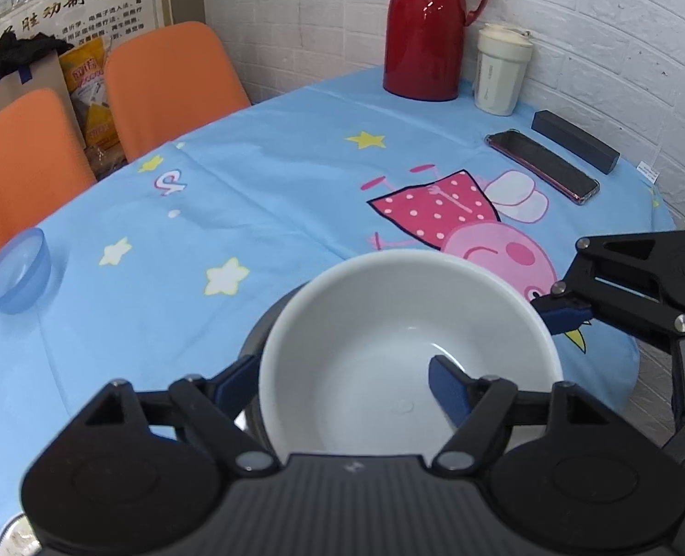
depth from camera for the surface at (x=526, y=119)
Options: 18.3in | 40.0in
18.3in

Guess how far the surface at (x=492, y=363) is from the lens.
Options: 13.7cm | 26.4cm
13.7cm

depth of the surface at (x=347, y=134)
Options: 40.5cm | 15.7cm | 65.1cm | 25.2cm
40.5cm

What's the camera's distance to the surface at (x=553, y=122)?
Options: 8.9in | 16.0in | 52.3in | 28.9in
16.0in

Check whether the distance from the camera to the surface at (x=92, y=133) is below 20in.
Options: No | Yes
No

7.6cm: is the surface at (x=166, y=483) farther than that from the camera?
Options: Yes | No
No

